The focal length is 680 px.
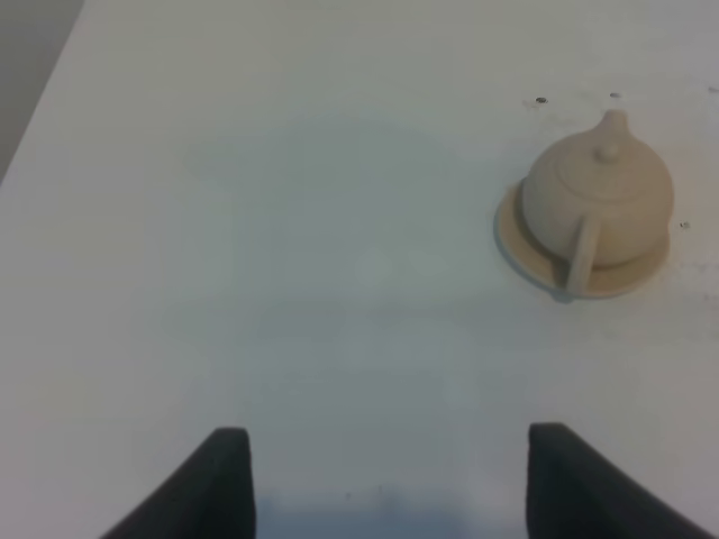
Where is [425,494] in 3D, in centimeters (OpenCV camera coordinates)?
(3.1, 11.5, 35.8)

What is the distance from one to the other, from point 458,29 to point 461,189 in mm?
178

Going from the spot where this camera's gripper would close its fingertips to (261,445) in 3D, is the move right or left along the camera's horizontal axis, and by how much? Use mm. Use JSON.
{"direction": "left", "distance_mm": 60}

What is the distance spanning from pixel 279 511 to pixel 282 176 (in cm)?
23.1

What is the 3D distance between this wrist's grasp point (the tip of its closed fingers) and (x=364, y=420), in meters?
0.262

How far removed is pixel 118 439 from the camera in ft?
1.217

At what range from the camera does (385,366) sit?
400 mm

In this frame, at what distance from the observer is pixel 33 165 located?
1.580ft

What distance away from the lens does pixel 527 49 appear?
567mm

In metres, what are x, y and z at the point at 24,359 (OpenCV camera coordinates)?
(-0.197, 0.050, 0.396)

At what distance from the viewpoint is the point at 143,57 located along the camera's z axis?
1.800 ft

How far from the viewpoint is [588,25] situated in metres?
0.587

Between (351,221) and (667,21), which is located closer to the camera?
(351,221)

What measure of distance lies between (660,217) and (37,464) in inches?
14.67

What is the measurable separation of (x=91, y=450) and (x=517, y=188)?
0.308 metres

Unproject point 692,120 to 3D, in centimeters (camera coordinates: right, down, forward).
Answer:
(24.8, -11.6, 52.2)

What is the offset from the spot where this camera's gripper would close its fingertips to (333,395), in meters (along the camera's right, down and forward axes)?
(-0.022, 0.039, 0.264)

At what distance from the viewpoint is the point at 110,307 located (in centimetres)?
41.8

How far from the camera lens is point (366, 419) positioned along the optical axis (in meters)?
0.381

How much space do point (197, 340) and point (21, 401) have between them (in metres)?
0.099

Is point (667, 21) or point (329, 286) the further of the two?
point (667, 21)

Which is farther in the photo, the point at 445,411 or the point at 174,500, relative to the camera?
the point at 445,411

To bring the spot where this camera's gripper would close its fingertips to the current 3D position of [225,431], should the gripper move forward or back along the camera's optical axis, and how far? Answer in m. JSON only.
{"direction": "forward", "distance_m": 0.249}

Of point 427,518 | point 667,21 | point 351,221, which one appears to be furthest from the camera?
point 667,21

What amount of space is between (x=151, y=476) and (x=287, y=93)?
304 mm

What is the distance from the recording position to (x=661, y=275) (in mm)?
439

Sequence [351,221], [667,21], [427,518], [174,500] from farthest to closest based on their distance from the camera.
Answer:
[667,21] > [351,221] > [427,518] > [174,500]
